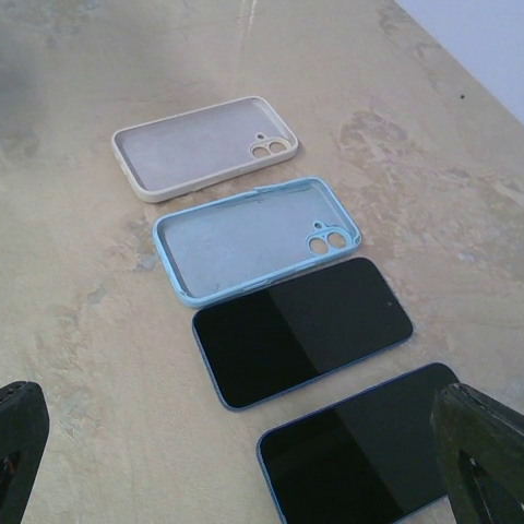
- How far do I shift left or right to line up with the light blue case seen at (225, 248), in centimetres?
= 1.1 to the left
- how far the white case seen at (171, 157) from gripper fingers
Report lengths in centimetres.
= 29.3
- I need the distance from the fingertips to the bare black phone seen at (273, 338). Report lengths in centimetres.
= 19.0
- In the approach direction, what's the distance between the fingertips and the light blue case seen at (225, 248), in centimetres?
= 21.8
